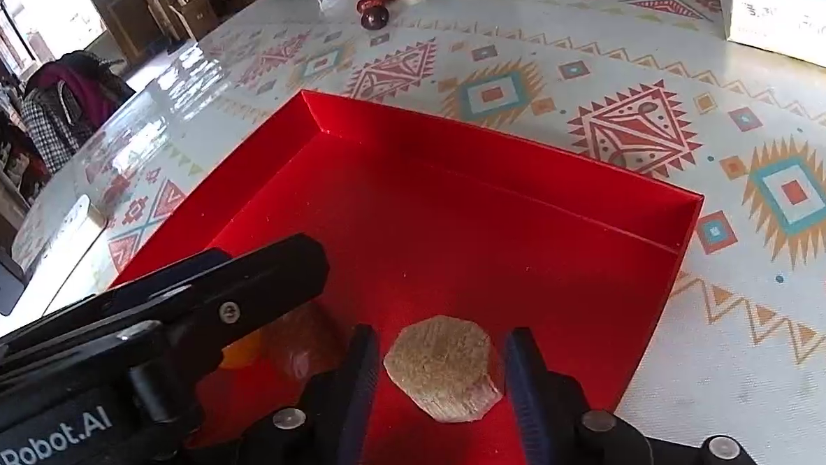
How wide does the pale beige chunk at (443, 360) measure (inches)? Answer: 1.5 in
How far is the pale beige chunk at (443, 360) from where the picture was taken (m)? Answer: 0.129 m
